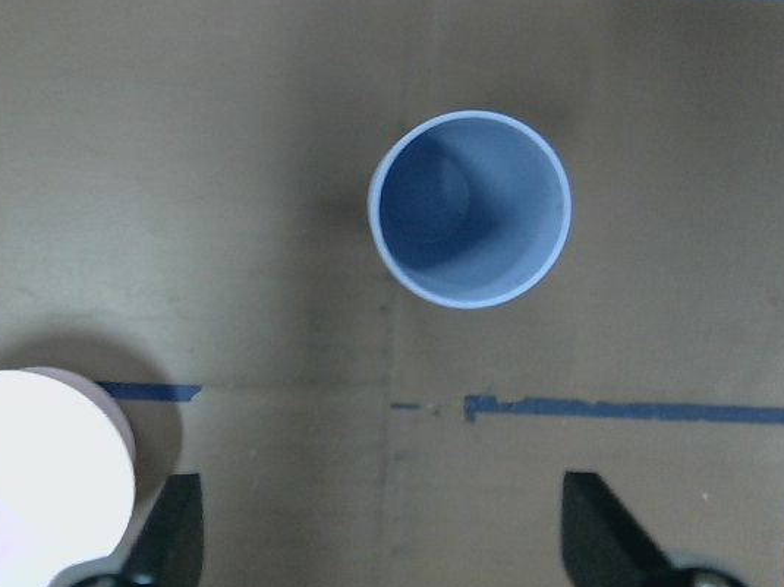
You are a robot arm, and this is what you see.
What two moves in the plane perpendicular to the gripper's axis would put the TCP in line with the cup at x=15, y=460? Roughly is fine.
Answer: left: 19 cm; down: 9 cm
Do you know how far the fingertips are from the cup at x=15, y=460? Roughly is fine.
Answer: 30 cm
